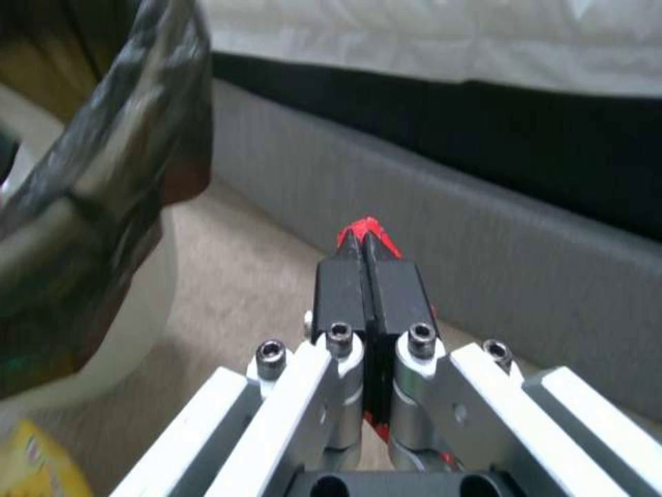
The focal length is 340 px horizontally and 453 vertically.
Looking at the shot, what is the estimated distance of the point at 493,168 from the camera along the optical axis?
39.6 centimetres

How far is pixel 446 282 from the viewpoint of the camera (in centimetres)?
42.8

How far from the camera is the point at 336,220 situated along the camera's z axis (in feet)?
1.694

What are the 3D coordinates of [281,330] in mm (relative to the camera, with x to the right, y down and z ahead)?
(-67, 76, 429)

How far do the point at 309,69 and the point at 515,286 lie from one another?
1.098 feet

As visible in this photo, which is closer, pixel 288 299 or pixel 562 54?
pixel 562 54

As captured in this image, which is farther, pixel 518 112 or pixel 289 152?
pixel 289 152

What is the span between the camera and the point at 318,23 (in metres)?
0.417

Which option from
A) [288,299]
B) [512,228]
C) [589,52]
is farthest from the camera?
[288,299]

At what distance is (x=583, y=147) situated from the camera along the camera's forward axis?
1.125ft

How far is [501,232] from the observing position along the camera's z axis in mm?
378

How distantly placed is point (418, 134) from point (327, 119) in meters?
0.138

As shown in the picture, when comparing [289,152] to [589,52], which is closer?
[589,52]

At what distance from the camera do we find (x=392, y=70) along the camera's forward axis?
40.3 cm

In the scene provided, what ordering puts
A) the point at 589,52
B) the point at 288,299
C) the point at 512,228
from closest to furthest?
the point at 589,52 → the point at 512,228 → the point at 288,299

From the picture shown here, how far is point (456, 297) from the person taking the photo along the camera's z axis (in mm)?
426

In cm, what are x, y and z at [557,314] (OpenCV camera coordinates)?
(24.5, 5.2, 36.9)

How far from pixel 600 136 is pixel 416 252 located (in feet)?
0.686

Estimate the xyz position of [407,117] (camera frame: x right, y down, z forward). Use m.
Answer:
(0.093, -0.125, 0.425)

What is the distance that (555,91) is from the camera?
1.097 ft

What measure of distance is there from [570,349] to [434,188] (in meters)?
0.200

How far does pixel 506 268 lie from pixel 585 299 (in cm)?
7.8

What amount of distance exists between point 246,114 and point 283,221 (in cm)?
14.9
